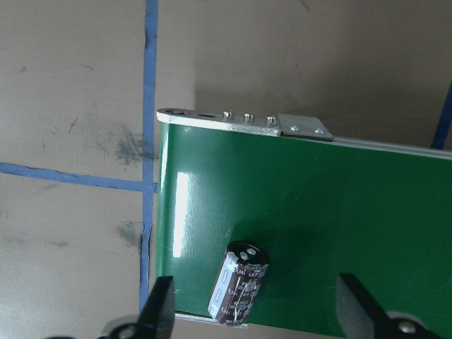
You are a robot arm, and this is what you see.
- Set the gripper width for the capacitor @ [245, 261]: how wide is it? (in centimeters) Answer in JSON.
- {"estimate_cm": 3.0}
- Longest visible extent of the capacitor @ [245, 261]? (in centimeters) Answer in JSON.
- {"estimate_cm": 6.2}
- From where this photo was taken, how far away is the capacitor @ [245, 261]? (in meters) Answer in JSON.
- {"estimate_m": 0.217}
